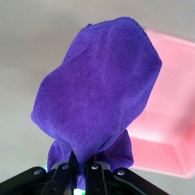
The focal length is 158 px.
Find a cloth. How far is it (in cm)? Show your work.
Position in the image: (98, 102)
Edges: (76, 157), (117, 18)
Size in the image = sqrt((117 - 76)^2 + (157 - 18)^2) = 145 px
Real size ≈ 11.7 cm
Distance from the camera = focal length * real size / size in the image = 158 * 11.7 / 145 = 12.7 cm
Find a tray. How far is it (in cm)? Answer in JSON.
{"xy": [183, 122], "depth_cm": 43.8}
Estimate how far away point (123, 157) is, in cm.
15.2
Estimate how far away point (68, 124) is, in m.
0.127
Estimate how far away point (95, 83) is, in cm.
12.9
